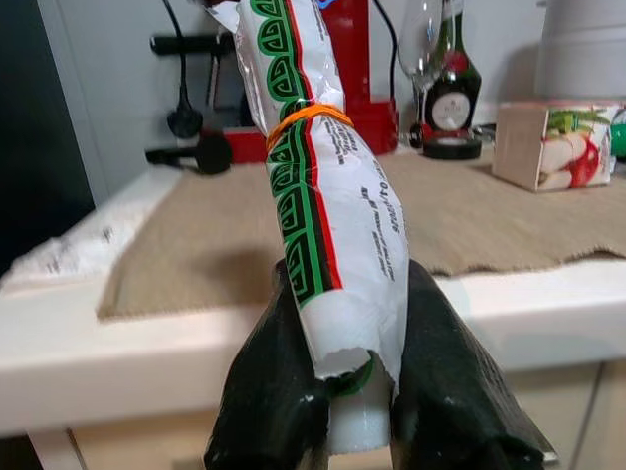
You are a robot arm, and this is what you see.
> Tell me how far into the scene the rolled white packet at (330, 206) sits, measured from the camera. Tell me briefly.
The rolled white packet at (330, 206) lies at roughly 2.8 inches from the camera.
> Tell me how far into the scene point (159, 414) sits, measured from the camera. Tell me briefly.
Point (159, 414) lies at roughly 7.2 inches from the camera.
> Tell me how far into the scene point (186, 347) sits, measured from the camera. Tell me briefly.
Point (186, 347) lies at roughly 6.8 inches from the camera.
> Tell me how far into the scene point (513, 194) sits, measured from the camera. Tell me briefly.
Point (513, 194) lies at roughly 12.9 inches from the camera.
